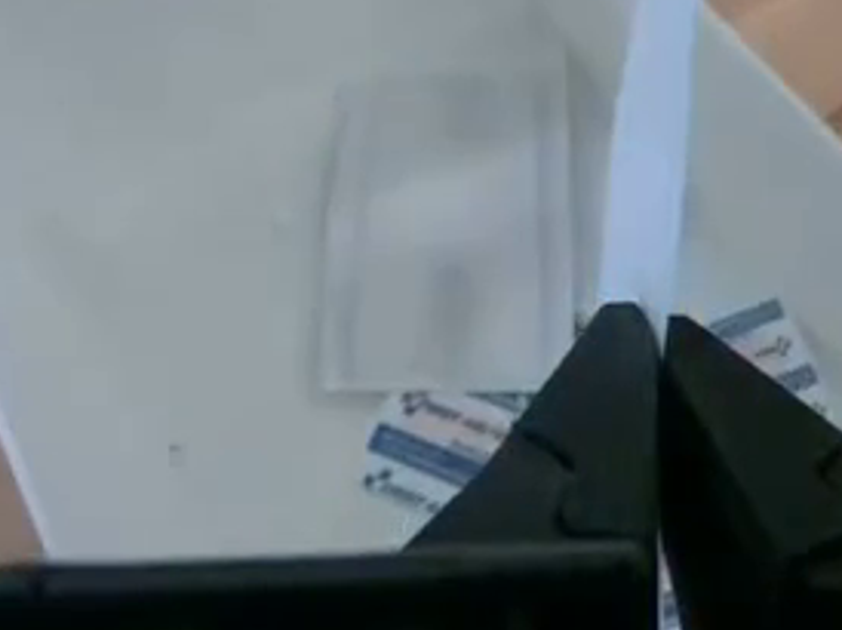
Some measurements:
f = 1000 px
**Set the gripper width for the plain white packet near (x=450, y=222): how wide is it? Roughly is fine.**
I'd say 2 inches.

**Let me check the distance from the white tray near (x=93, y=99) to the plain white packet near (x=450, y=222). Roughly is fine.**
The distance is about 3 inches.

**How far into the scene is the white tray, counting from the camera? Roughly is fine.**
Somewhere near 8 inches.

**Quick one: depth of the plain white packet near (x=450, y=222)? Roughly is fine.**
That's 9 inches.

